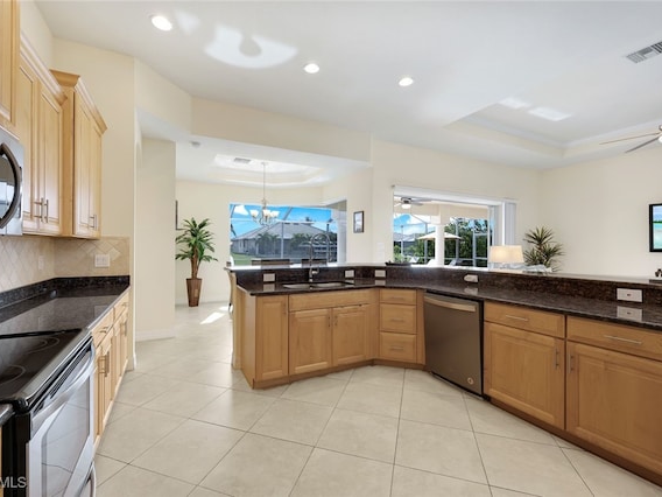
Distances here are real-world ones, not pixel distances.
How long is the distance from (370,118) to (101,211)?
3.40 m

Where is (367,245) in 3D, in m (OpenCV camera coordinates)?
(0.60, -0.05, 5.06)

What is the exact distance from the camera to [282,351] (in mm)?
2766

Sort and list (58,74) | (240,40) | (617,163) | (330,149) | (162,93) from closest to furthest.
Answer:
(58,74), (240,40), (162,93), (330,149), (617,163)

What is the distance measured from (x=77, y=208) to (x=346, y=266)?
2.72m

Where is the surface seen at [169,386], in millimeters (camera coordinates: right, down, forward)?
(-1491, 1268, 2715)

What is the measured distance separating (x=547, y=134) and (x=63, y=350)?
6714mm

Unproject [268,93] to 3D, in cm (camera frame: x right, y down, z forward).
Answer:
(-74, -181, 349)

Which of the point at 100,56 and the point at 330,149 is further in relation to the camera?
the point at 330,149

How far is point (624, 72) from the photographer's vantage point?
136 inches

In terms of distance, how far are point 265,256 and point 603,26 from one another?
728cm

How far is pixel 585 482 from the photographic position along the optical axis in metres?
1.72

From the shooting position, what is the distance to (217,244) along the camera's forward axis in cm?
701

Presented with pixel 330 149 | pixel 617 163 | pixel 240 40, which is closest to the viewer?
pixel 240 40

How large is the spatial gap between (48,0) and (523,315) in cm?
424

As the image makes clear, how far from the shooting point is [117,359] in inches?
89.8

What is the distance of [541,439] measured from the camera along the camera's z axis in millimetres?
2100

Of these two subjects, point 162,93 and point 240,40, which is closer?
point 240,40

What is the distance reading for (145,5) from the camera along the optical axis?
7.27 ft

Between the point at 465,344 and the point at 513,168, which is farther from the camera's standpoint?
the point at 513,168

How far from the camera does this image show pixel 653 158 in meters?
5.29

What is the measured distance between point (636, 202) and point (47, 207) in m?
7.97

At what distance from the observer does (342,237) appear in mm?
7603
